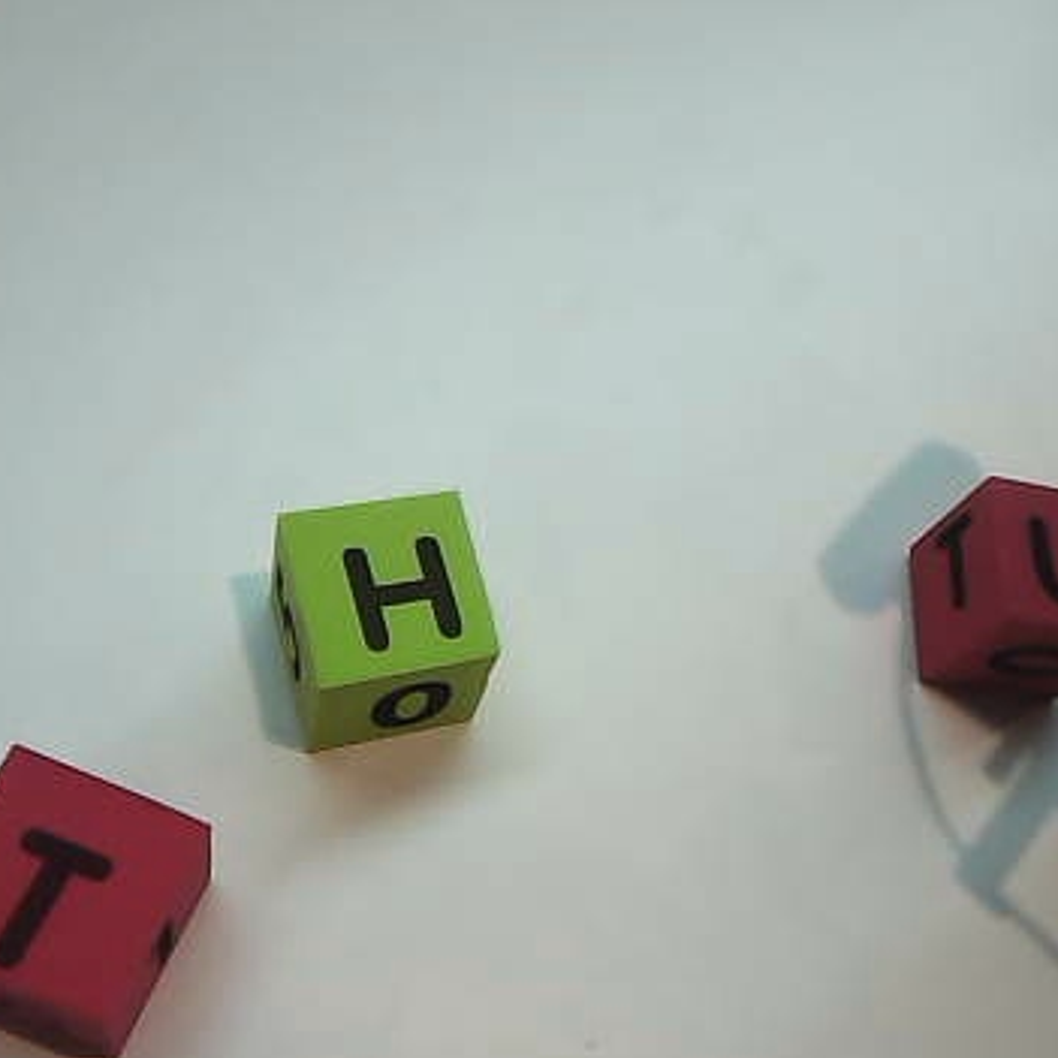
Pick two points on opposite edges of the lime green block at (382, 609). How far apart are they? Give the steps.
True size ≈ 6.7 cm
Edge pixels: (361, 504), (407, 732)
Apparent size = √((407 − 361)² + (732 − 504)²) = 233 px
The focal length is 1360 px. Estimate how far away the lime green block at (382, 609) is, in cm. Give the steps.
Distance = focal length × true size ÷ apparent size = 1360 × 6.7 ÷ 233 = 39.1 cm
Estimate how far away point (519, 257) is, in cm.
48.6
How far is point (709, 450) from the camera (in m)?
0.472
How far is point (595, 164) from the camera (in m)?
0.514
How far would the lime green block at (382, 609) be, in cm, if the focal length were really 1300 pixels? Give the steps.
Distance = focal length × true size ÷ apparent size = 1300 × 6.7 ÷ 233 = 37.4 cm
